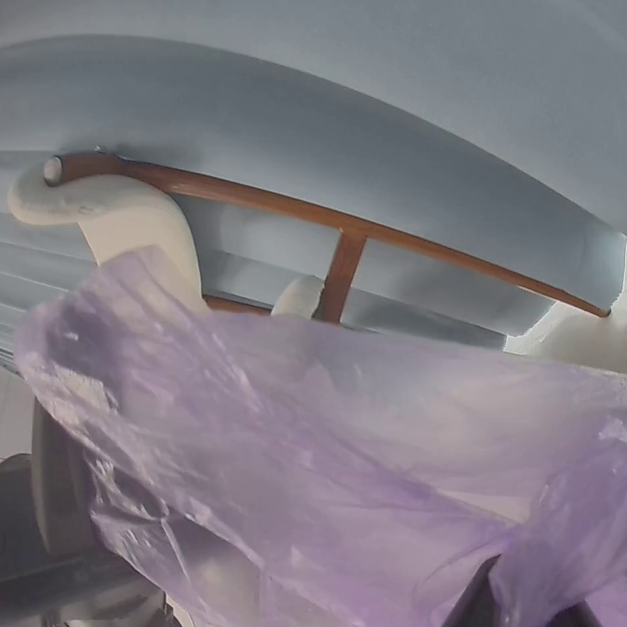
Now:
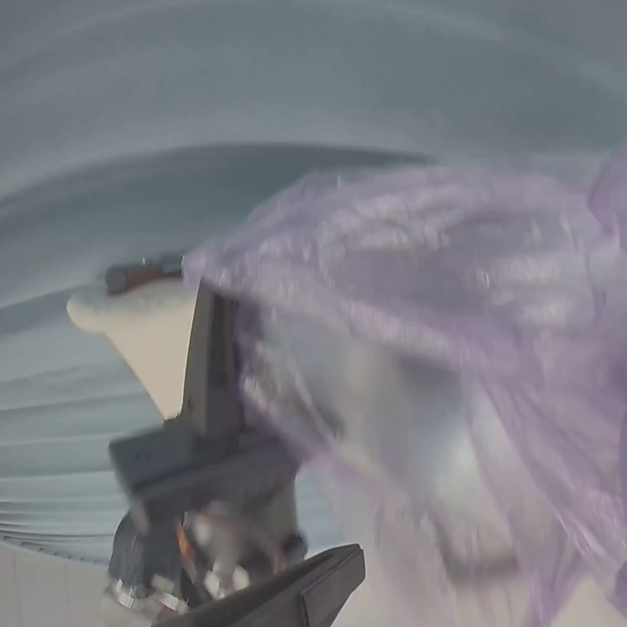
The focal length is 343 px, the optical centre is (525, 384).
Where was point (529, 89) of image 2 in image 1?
[577, 75]
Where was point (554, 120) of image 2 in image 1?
[595, 126]
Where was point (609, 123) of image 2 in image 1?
out of view
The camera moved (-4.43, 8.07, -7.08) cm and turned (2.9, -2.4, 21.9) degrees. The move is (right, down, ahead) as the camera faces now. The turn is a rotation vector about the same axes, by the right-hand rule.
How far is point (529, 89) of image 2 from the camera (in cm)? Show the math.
Match in image 1: (577, 75)
Lens distortion: too large to triangulate
Depth ≈ 28.6 cm
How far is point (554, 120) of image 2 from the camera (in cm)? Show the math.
Match in image 1: (595, 126)
Lens distortion: too large to triangulate
Depth ≈ 31.7 cm
